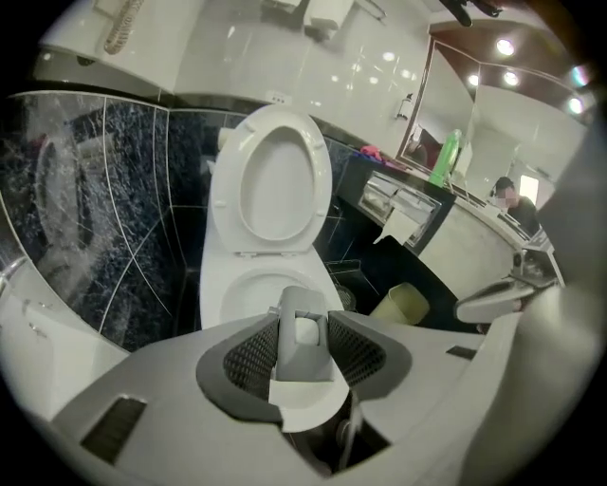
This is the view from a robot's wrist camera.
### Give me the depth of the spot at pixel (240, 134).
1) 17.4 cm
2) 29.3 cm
2)

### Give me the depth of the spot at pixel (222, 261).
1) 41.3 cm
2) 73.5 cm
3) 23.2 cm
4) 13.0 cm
1)

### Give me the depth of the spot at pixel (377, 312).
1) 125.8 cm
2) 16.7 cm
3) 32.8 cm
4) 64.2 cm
4)

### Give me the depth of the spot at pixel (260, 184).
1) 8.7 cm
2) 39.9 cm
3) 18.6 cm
2)

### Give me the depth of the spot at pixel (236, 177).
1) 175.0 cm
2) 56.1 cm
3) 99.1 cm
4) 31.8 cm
4)

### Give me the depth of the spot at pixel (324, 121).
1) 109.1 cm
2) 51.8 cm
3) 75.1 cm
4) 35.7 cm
2)

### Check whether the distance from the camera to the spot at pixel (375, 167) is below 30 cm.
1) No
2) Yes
1)

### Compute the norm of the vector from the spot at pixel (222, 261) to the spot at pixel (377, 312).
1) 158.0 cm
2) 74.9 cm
2)

